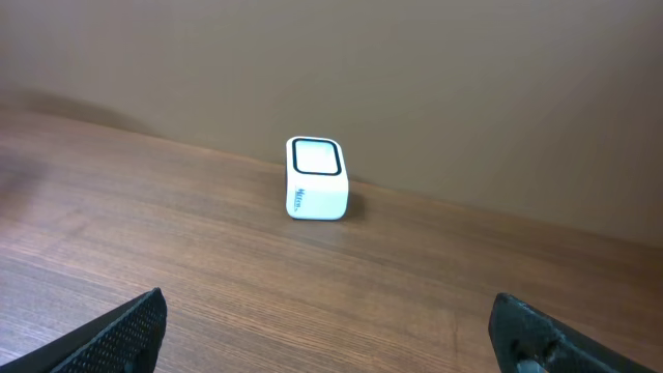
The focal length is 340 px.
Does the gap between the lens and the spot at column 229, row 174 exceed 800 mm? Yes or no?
No.

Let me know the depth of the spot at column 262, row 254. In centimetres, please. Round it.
Around 41 cm.

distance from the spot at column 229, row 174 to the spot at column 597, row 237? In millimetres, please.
I get 638 mm.

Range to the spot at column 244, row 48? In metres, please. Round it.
Close to 0.59 m.

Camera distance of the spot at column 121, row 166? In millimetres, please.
565 mm.

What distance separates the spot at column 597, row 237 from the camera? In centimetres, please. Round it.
About 56 cm from the camera.

